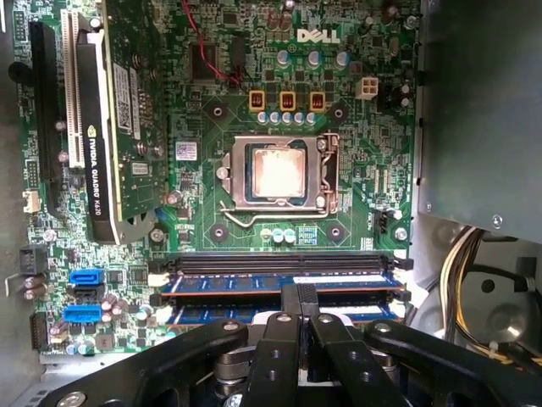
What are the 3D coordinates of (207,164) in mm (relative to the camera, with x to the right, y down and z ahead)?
(-40, -27, 210)

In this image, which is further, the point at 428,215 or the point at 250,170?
the point at 428,215

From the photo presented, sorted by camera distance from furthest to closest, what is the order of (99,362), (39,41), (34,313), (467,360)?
(99,362)
(34,313)
(39,41)
(467,360)

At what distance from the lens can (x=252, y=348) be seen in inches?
4.46

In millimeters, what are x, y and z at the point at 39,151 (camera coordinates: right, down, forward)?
(-138, -33, 197)

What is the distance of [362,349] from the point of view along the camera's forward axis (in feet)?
0.321

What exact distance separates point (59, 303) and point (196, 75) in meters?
0.169

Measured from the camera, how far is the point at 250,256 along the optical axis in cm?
21.3

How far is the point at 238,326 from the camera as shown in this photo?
0.117m

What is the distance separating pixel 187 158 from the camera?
0.684 feet

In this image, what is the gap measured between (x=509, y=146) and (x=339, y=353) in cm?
12.0

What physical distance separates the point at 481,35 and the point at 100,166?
0.189 m

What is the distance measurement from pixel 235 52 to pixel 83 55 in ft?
0.298

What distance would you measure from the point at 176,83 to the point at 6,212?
0.413 feet

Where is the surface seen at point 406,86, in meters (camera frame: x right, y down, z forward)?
(0.081, -0.072, 0.199)

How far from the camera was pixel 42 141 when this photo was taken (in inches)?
7.66

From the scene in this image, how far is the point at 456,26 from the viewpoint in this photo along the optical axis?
0.183 meters

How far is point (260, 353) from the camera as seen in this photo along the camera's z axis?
9.6 centimetres

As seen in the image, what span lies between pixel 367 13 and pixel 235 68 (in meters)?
0.088

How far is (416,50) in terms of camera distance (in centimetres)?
20.8

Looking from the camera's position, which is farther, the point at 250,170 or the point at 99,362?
the point at 99,362

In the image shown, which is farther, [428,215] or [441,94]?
[428,215]

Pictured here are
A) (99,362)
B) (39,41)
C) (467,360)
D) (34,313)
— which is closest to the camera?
(467,360)
